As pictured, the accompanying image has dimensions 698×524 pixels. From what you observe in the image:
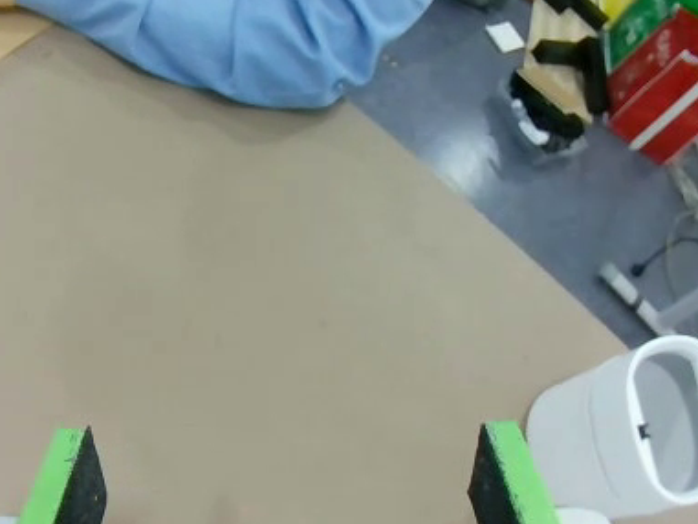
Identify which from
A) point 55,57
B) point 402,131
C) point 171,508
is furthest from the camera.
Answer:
point 402,131

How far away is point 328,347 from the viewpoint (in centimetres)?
53.7

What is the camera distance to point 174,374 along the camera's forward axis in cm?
48.2

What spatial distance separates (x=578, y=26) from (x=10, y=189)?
244.4 centimetres

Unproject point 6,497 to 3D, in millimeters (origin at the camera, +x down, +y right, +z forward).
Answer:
(166, -236, 401)

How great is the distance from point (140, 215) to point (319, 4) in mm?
241

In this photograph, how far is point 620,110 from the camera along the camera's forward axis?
2.170 m

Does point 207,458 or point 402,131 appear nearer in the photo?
point 207,458

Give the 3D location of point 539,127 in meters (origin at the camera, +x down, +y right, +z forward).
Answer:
(-0.408, 0.587, 1.960)

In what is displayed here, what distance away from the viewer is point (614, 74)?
2.272 metres

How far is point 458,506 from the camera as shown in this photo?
0.518 m

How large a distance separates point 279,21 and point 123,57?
14.7 centimetres

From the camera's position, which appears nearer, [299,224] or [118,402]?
[118,402]

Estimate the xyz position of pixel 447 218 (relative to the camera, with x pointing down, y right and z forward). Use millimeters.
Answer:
(-41, 95, 634)

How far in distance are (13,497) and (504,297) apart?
0.456 m

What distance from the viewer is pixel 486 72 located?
2.125 meters

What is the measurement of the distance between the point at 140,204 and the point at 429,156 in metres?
1.435

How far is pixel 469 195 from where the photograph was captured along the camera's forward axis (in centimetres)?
187.3

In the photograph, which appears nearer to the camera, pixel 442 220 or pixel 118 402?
pixel 118 402

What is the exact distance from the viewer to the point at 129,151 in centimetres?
54.4

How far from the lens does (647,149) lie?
2227 mm

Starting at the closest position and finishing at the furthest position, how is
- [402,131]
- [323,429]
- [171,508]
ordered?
[171,508], [323,429], [402,131]

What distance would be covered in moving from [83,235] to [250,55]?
0.209 m
